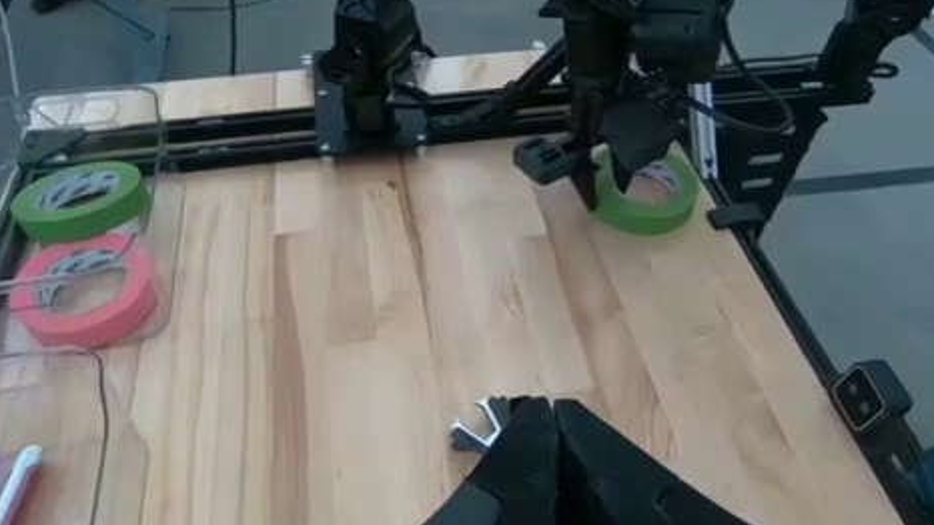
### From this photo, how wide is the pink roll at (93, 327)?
About 12.2 cm

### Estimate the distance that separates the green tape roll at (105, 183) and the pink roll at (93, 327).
About 18.2 cm

